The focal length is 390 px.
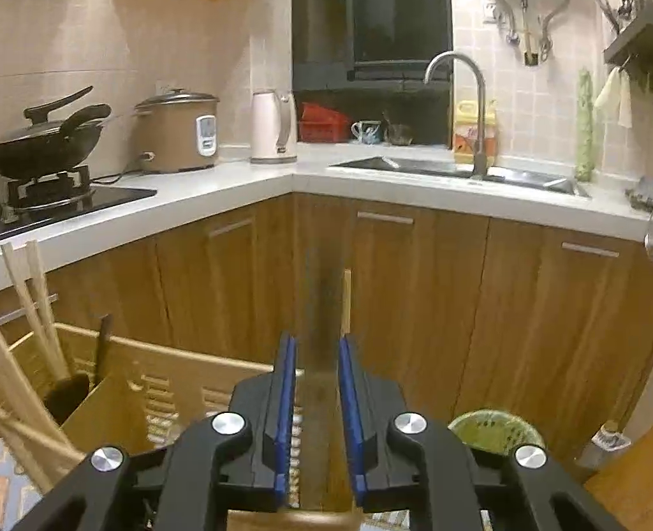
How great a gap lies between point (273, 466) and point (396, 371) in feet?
3.48

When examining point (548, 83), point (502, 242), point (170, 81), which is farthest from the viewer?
point (170, 81)

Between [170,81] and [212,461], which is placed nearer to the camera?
[212,461]

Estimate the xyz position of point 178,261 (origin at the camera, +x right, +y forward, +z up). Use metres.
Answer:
(-0.294, 0.746, 0.007)

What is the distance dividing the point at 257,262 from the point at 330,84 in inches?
37.64

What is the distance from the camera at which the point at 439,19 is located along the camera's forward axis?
1.23 meters

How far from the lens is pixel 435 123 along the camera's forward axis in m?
1.38

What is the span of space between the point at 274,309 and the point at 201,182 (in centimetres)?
40.9

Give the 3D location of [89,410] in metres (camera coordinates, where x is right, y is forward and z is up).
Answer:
(-0.116, 0.159, -0.073)

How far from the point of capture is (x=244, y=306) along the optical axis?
968mm

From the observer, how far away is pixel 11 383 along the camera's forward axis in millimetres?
117

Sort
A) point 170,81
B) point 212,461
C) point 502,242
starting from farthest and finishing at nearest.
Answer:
point 170,81 > point 502,242 > point 212,461

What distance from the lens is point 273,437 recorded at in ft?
0.24

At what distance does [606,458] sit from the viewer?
738 millimetres

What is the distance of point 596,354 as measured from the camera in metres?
0.79

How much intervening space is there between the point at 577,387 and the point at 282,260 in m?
0.88

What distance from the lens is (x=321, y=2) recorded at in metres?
1.44

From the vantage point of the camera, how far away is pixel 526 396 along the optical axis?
90.9cm

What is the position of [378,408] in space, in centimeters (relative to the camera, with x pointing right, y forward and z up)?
(1.2, 8.6, -3.3)

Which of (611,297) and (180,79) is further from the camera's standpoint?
(180,79)

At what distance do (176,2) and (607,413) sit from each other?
1929 millimetres

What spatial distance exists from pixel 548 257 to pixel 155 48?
137.2cm
